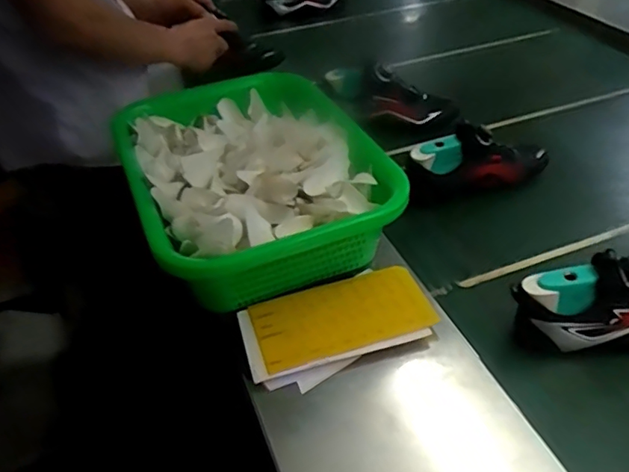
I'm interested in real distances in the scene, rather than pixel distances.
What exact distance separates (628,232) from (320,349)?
1.570ft

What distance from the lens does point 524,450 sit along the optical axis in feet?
1.618

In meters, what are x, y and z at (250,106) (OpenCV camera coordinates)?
(-0.097, -0.196, 0.834)

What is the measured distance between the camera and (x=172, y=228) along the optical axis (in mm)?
584

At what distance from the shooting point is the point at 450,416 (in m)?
0.523

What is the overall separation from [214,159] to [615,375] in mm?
512

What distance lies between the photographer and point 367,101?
97.6 centimetres

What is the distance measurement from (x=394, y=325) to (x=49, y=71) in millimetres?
647

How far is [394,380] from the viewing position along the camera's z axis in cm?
55.2

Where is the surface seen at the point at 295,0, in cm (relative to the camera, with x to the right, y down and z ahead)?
(-5.0, -61.9, 144.8)

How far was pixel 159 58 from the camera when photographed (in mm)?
975

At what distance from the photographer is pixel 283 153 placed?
0.681 metres

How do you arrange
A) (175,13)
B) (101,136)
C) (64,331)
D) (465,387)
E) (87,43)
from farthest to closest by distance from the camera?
(64,331), (175,13), (101,136), (87,43), (465,387)

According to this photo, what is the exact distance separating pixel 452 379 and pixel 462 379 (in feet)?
0.033

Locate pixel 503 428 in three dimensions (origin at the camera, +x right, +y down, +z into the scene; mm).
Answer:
(175, 177, 509)

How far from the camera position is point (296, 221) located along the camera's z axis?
612 millimetres

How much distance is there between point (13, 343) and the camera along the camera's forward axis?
1289mm

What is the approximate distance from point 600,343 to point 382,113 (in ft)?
1.788

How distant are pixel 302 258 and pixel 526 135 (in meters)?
0.533

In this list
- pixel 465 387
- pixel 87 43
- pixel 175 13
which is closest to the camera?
pixel 465 387

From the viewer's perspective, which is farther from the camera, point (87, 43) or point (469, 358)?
point (87, 43)

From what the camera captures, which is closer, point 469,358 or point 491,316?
point 469,358

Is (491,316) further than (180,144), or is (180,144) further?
(180,144)
